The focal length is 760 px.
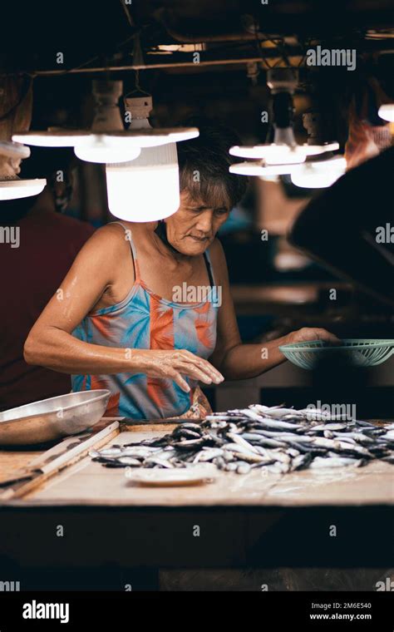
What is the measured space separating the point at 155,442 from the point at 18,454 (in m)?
0.54

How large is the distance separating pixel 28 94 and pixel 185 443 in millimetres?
1862

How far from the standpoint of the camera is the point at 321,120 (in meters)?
3.58

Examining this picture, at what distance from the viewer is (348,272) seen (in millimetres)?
2623

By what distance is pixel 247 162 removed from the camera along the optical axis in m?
3.67

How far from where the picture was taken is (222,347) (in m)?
4.47

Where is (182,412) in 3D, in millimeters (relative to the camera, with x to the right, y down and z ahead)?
(-79, 525, 4113)

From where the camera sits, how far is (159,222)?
13.4 feet

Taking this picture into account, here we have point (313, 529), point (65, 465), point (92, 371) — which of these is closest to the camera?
point (313, 529)

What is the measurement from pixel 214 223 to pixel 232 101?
325 centimetres

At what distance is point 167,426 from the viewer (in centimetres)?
353

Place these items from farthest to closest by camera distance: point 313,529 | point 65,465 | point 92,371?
point 92,371
point 65,465
point 313,529

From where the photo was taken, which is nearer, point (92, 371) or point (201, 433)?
point (201, 433)

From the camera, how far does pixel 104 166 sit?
260 inches

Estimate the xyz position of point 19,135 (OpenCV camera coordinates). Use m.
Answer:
(-0.64, -0.65, 2.72)

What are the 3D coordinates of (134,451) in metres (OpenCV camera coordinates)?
(-0.24, 0.52, 2.89)

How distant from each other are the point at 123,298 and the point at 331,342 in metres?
1.09

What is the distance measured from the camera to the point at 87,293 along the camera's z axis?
3.79m

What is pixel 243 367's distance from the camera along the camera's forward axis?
4355 mm

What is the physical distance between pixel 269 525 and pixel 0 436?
1241 mm

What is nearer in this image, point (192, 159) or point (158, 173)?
point (158, 173)

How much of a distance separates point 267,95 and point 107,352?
3.84 m

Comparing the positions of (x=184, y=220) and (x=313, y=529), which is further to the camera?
(x=184, y=220)
